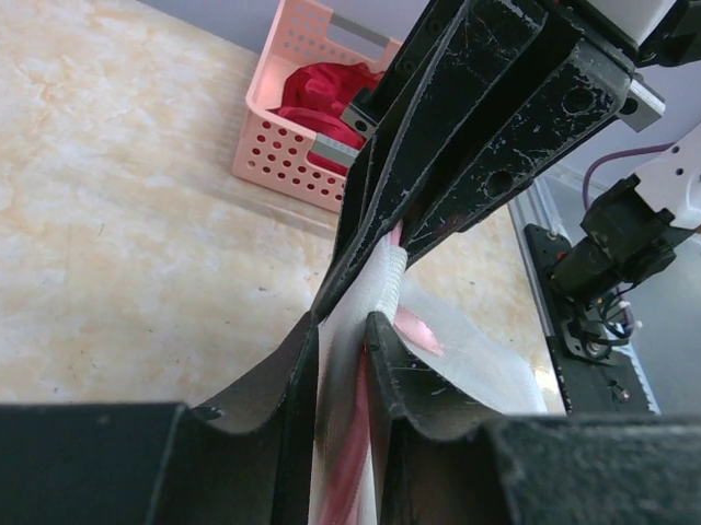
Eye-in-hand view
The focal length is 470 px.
### Find the distance between point (529, 288) and the camera. Report lengths in centimetres. No need to be exact. Reply in plain English.
Its depth is about 55 cm.

### Could you estimate how far point (414, 405) is from the camera (centimetres)? No need to be exact. Reply in plain English.
I'd say 8 cm.

### Point (541, 193) is how far from the camera (centimetres)? No need to be exact. Reply in plain English.
71 cm from the camera.

### How far does the camera sit from point (100, 247) (centimetres)? No need to be exact. Reply in plain English.
Maybe 34 cm.

